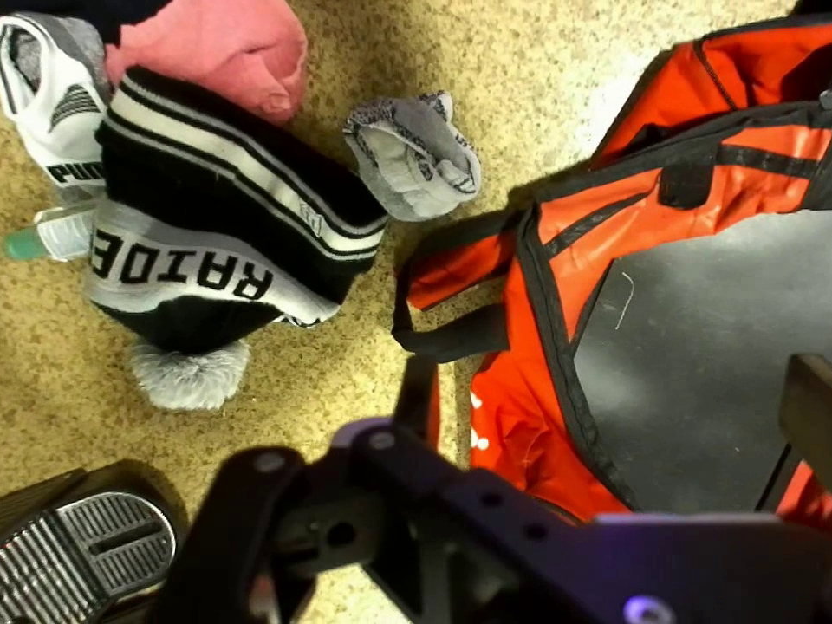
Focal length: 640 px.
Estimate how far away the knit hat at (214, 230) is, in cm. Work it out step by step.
Physical span ≈ 20.4 cm
Opposite edges: (136, 374), (272, 126)
Span in pixels = √((272 - 136)² + (374 - 126)²) = 283 px
Distance from the camera = focal length · physical span / span in pixels = 640 · 20.4 / 283 = 46.1 cm
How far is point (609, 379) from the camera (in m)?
0.537
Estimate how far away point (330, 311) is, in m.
0.502
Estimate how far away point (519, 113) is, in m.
0.487
